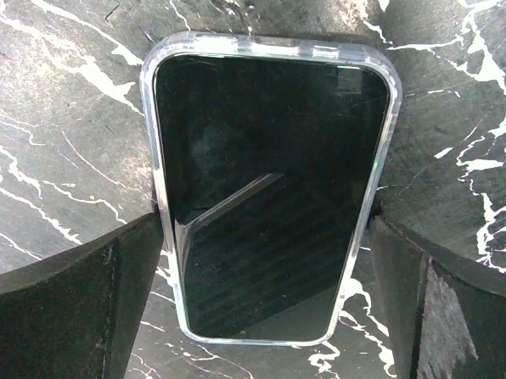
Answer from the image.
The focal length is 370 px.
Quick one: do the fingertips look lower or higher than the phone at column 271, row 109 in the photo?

lower

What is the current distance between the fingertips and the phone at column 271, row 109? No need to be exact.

0.05 meters

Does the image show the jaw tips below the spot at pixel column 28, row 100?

yes

